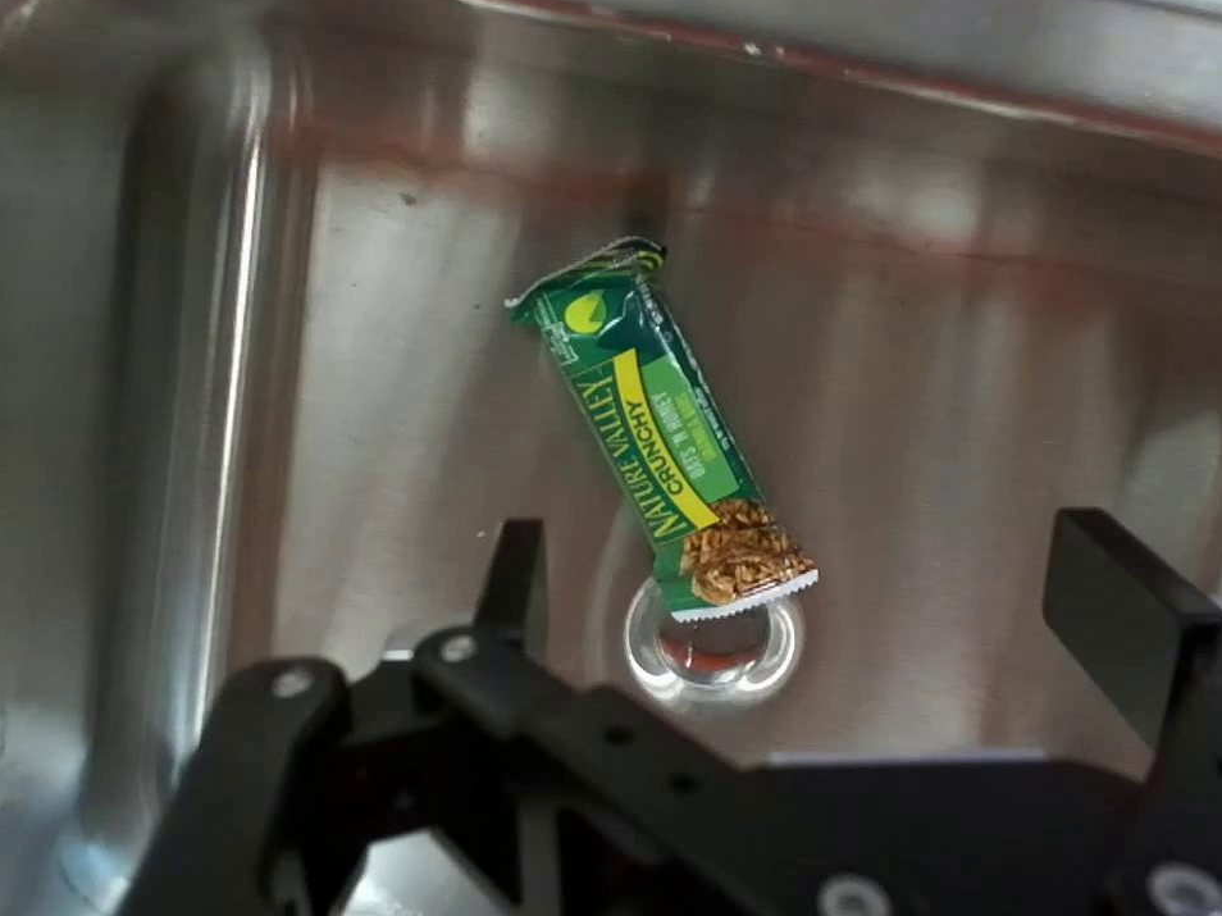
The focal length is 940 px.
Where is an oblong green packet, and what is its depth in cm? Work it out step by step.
Position in the image: (729, 559)
Edge pixels: (576, 261), (749, 607)
Span in pixels = √((749 - 576)² + (607 - 261)²) = 387 px
True span ≈ 13.2 cm
Depth = focal length × true span / span in pixels = 940 × 13.2 / 387 = 32.1 cm
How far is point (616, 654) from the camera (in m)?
0.348
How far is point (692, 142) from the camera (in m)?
0.306
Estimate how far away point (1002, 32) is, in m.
0.199
